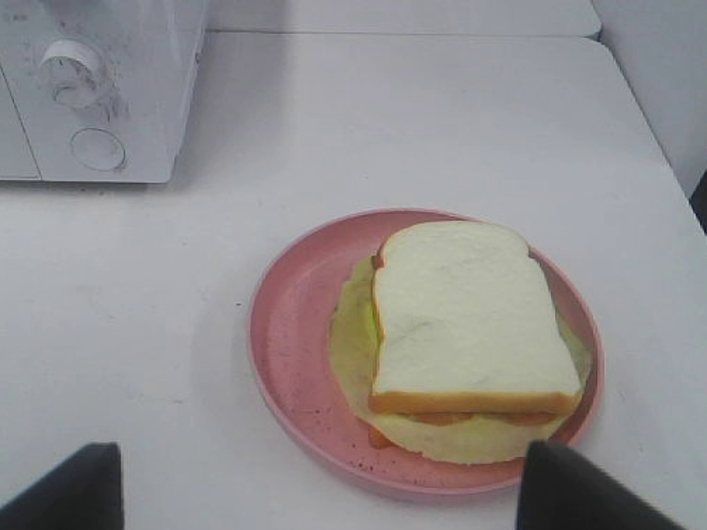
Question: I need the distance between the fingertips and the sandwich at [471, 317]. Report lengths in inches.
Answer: 11.2 in

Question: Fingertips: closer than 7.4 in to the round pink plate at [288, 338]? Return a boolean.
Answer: false

